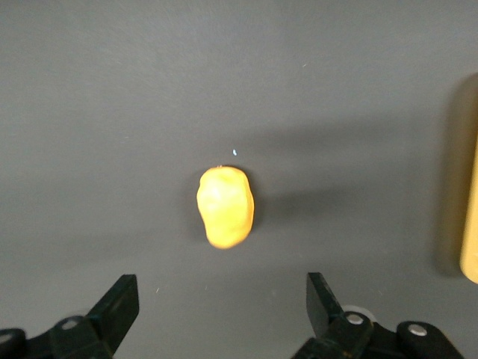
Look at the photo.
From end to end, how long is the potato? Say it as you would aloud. eighty-seven millimetres
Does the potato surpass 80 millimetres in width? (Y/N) N
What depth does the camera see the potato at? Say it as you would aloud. three hundred four millimetres
